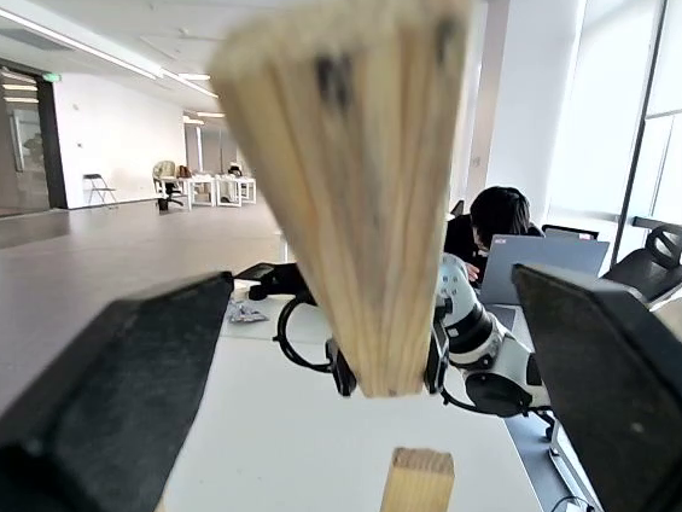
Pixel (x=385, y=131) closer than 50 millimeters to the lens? no
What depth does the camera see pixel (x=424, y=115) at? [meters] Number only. 0.072
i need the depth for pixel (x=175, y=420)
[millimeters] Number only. 70
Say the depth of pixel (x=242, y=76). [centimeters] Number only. 6.6
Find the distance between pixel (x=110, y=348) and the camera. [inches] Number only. 2.2
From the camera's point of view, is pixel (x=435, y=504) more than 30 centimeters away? no
